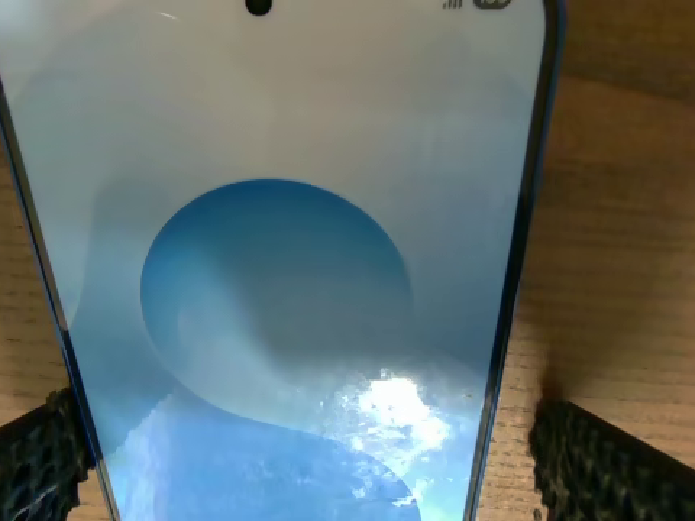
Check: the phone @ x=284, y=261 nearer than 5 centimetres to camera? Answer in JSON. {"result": false}
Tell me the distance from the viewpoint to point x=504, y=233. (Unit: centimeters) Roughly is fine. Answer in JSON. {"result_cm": 7}
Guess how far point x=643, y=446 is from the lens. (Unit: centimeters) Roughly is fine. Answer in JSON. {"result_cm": 8}
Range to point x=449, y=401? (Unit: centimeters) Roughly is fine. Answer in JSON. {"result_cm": 9}
